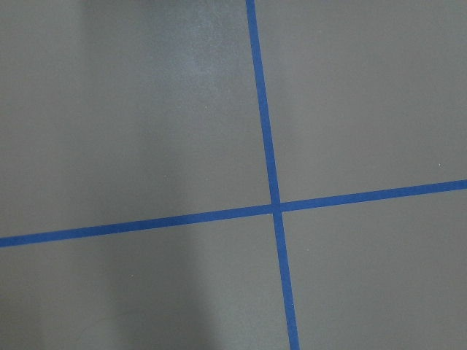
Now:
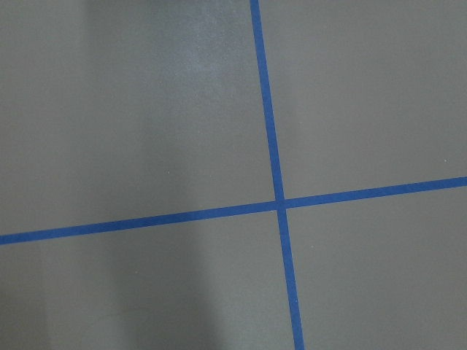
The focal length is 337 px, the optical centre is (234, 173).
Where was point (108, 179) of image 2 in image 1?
[104, 182]
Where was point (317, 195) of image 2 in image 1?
[313, 199]
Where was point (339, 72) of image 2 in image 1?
[335, 76]
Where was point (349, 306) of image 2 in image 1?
[345, 309]
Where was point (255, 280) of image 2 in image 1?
[250, 283]
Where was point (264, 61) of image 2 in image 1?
[260, 65]
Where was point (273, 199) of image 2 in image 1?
[269, 202]
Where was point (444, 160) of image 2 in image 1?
[439, 164]
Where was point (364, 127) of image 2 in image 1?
[359, 131]
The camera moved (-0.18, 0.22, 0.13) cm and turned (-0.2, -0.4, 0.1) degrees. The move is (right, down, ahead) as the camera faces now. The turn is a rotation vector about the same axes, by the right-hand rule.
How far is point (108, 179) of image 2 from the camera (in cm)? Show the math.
Match in image 1: (104, 182)
Lens distortion: small
Without the rotation = (104, 182) rotated by (0.2, 0.4, -0.1) degrees = (107, 181)
Shift in y = 181 - 179 = 2 px, too small to triangulate
Estimated depth ~ 36.3 cm
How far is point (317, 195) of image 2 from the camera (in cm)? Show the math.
Match in image 1: (313, 199)
Lens distortion: small
Without the rotation = (313, 199) rotated by (0.2, 0.4, -0.1) degrees = (316, 198)
Shift in y = 198 - 195 = 3 px, too small to triangulate
Estimated depth ~ 36.3 cm
